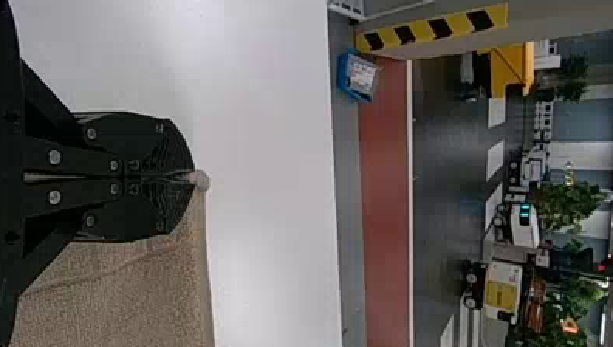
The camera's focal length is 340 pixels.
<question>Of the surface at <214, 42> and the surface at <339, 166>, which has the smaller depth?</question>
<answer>the surface at <214, 42></answer>
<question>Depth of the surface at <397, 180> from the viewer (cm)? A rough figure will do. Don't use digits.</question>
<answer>two hundred seventy-five centimetres</answer>
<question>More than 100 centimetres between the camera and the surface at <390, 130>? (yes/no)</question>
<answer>yes</answer>
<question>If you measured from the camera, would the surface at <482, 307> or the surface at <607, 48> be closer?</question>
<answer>the surface at <482, 307></answer>
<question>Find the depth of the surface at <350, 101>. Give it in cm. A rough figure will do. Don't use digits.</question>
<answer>two hundred seven centimetres</answer>
